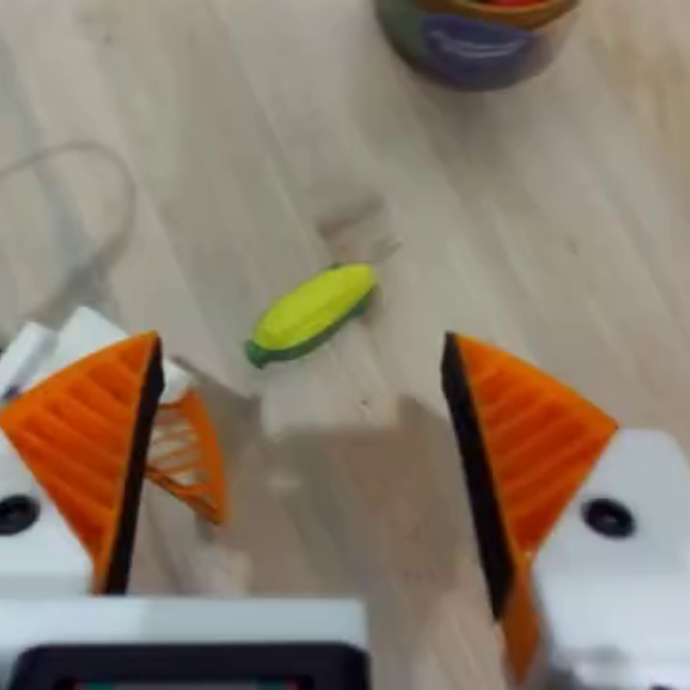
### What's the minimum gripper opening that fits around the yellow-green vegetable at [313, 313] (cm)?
The width of the yellow-green vegetable at [313, 313] is 3.6 cm.

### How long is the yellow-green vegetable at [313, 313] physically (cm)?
Taking its longest dimension, the yellow-green vegetable at [313, 313] measures about 9.6 cm.

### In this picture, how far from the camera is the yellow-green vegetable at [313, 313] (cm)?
Seen from the camera, the yellow-green vegetable at [313, 313] lies at a depth of 42.1 cm.

